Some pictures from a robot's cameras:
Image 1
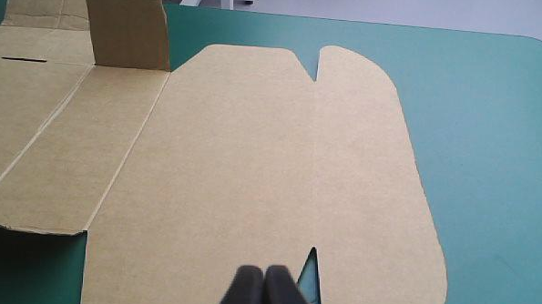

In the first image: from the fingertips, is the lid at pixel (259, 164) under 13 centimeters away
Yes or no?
no
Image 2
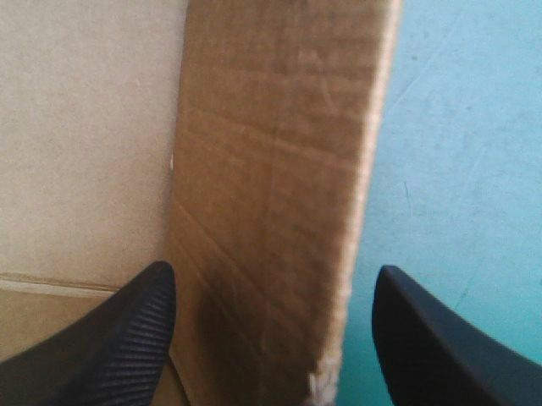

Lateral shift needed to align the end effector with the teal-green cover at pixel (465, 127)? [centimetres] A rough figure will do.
For the teal-green cover at pixel (465, 127): 8 centimeters to the right.
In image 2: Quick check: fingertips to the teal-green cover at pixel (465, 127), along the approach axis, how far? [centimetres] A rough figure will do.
Looks like 6 centimeters.
